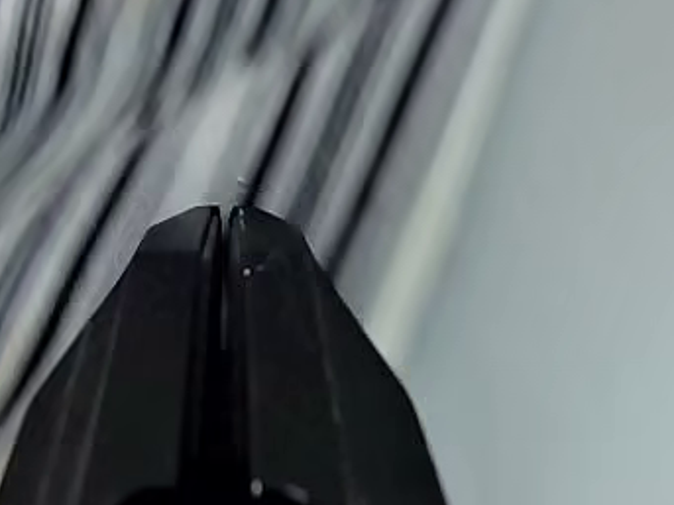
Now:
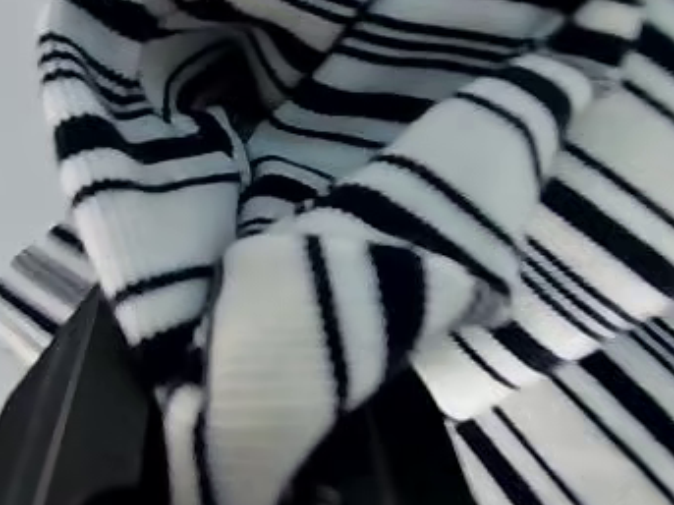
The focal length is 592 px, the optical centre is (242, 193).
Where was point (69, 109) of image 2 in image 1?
moved
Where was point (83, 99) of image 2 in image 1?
moved
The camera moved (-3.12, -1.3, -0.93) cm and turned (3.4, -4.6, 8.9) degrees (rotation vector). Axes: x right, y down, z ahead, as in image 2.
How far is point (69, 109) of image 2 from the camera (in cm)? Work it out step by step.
In image 1: it moved, so can't triangulate
Estimated depth ≈ 7.4 cm
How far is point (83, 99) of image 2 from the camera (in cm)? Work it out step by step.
In image 1: it moved, so can't triangulate
Estimated depth ≈ 7.6 cm
